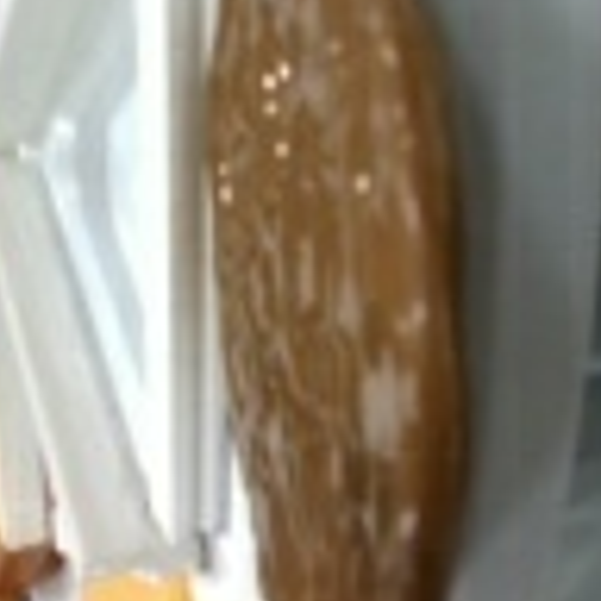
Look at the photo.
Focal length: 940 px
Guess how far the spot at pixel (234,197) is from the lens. Roughly 9.9 centimeters
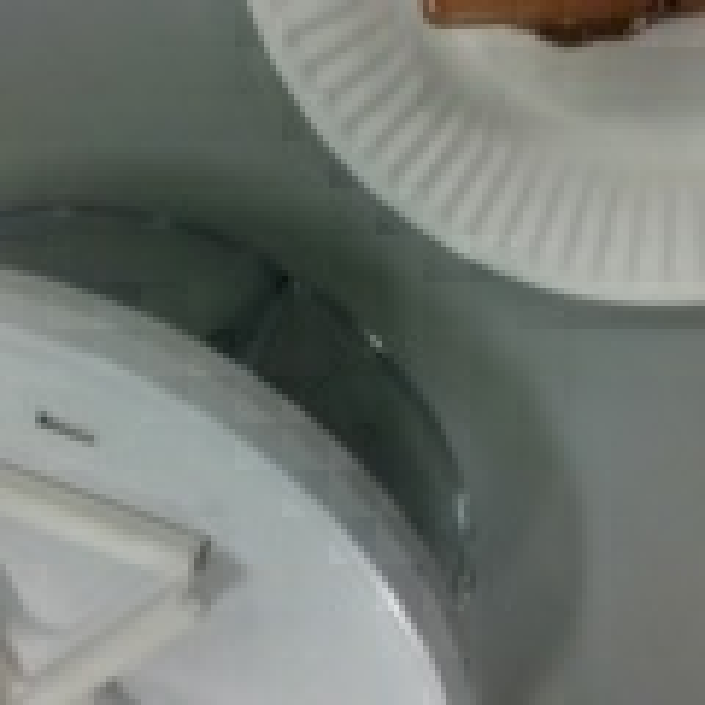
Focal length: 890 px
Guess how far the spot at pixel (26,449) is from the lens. Roughly 23.8 centimeters
